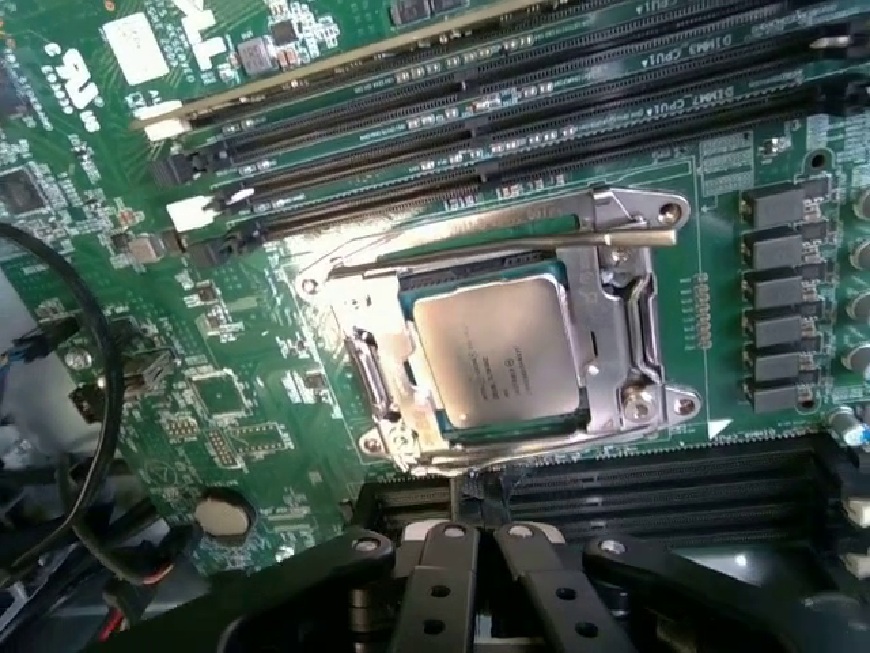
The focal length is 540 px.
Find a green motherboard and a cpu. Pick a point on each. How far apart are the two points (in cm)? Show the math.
Green motherboard: at (244, 393), depth ≈ 17.2 cm
Cpu: at (495, 357), depth ≈ 14.2 cm
Offset across the image ≈ 7.9 cm
Depth offset = 17.2 − 14.2 = 3.0 cm
Total distance = √(offset across the image² + depth offset²) = √(7.9² + 3.0²) = 8.5 cm
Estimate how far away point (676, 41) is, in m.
0.110
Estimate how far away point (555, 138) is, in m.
0.121
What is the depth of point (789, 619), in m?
0.075
